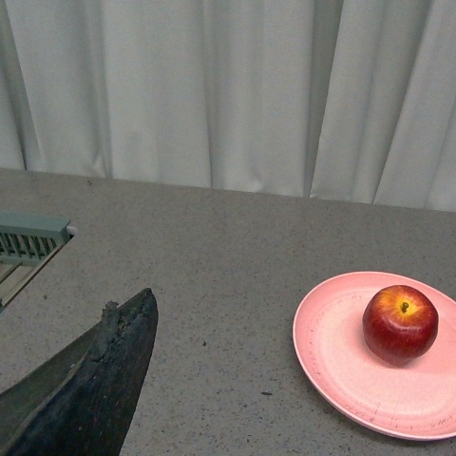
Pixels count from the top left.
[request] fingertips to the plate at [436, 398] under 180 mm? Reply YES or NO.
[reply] NO.
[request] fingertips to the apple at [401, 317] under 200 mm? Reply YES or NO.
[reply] NO.
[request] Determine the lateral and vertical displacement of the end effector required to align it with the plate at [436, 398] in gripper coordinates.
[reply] Right 156 mm / down 277 mm.
